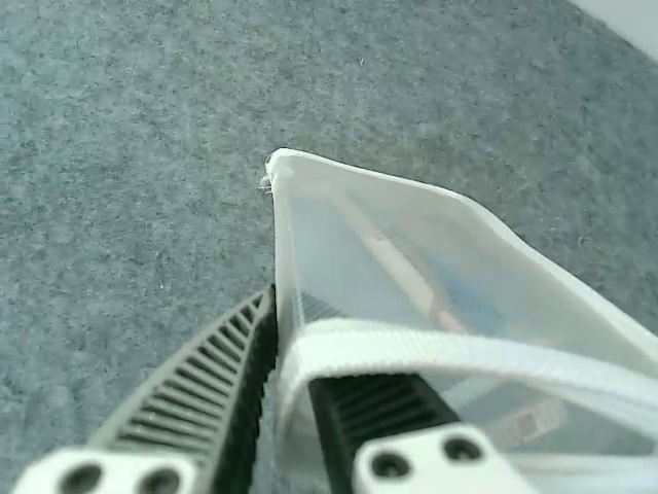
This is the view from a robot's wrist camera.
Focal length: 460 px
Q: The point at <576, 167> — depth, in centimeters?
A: around 36.2 centimeters
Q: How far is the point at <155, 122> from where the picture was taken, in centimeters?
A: around 30.6 centimeters
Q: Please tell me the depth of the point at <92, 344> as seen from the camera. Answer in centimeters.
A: around 25.7 centimeters
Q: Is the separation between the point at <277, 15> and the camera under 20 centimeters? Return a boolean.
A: false
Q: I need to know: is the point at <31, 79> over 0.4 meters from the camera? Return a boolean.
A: false
